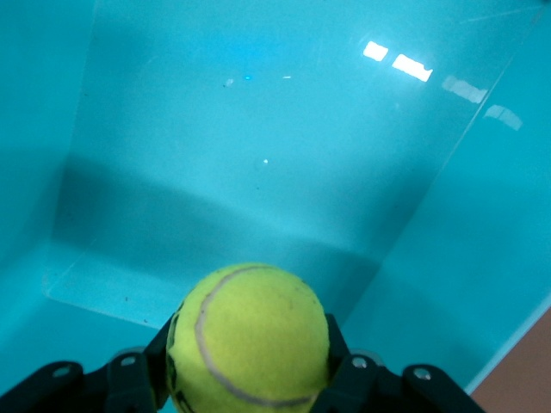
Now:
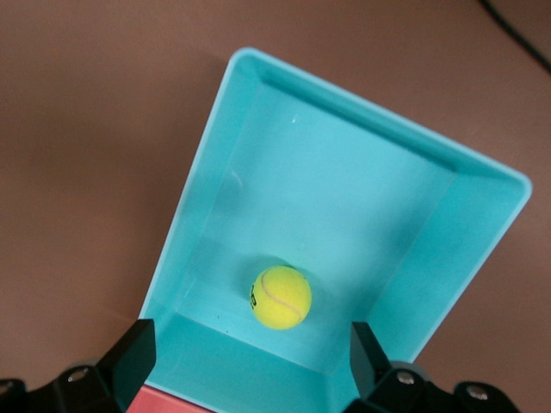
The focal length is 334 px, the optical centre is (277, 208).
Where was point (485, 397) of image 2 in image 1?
on the gripper
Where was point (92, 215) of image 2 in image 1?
out of view
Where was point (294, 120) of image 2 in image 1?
out of view
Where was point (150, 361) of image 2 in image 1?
on the gripper
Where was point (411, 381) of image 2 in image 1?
on the gripper
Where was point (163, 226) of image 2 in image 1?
out of view
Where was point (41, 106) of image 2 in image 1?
out of view
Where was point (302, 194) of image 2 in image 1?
[261, 59]
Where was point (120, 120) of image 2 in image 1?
out of view
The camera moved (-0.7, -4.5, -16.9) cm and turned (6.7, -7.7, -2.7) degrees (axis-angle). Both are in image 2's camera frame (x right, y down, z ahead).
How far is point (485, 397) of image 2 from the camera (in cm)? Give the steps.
Match in image 1: it moves with the camera, so can't triangulate
Depth: about 9.3 cm
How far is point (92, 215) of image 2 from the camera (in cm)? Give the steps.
Match in image 1: out of view, so can't triangulate
Depth: about 38.5 cm
